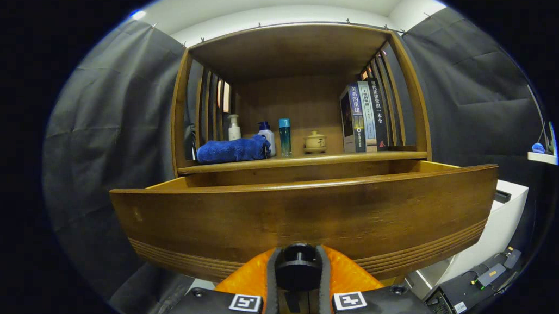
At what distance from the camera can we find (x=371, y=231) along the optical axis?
132mm

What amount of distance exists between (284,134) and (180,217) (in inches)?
19.53

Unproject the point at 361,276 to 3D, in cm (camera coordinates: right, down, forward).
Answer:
(4.7, 8.0, 7.4)

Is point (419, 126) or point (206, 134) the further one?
point (206, 134)

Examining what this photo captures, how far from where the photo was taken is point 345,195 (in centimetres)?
13.5

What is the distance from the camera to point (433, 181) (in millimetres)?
125

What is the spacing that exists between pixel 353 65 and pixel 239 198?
665mm

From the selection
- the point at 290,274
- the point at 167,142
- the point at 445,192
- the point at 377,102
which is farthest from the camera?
the point at 167,142

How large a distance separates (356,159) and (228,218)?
248 millimetres

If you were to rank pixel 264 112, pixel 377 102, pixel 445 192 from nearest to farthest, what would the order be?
pixel 445 192 → pixel 377 102 → pixel 264 112

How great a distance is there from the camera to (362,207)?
0.435ft

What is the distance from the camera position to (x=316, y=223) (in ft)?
0.449

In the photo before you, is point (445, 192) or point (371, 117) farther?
point (371, 117)

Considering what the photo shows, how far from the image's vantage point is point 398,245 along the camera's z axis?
0.417 feet

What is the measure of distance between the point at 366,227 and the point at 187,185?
0.353 m

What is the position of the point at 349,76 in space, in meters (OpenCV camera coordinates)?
(0.279, -0.400, 0.633)

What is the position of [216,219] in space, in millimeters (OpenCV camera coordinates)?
(-59, 64, 147)

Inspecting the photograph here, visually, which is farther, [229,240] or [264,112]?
[264,112]

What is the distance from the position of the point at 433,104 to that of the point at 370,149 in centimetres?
110.2

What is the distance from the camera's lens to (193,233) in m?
0.150

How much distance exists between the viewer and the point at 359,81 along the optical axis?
0.466m

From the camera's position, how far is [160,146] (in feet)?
3.094

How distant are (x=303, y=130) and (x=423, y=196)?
0.571 m
